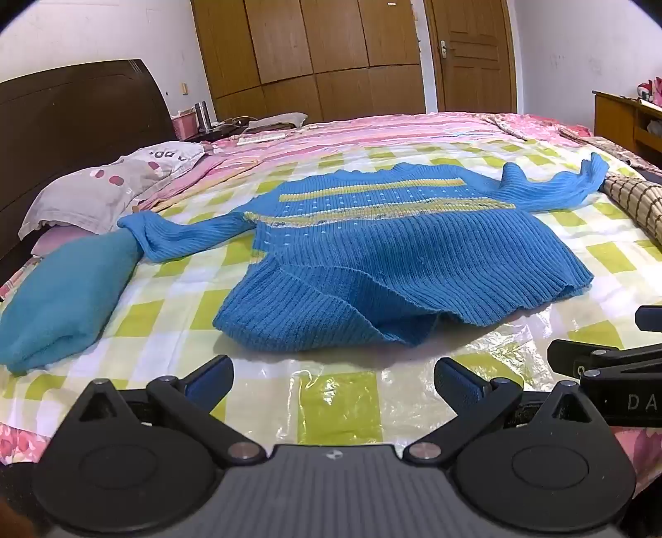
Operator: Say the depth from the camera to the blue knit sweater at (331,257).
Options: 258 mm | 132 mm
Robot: 258 mm
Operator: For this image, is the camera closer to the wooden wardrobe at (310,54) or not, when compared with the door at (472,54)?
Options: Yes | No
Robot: Yes
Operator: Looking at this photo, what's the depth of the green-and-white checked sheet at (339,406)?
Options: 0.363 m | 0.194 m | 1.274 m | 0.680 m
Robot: 0.194 m
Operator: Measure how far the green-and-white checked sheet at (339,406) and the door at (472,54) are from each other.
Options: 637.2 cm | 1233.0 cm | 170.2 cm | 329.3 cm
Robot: 329.3 cm
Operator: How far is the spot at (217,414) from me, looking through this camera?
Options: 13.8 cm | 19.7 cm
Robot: 19.7 cm
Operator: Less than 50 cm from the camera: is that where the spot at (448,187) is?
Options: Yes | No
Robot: Yes
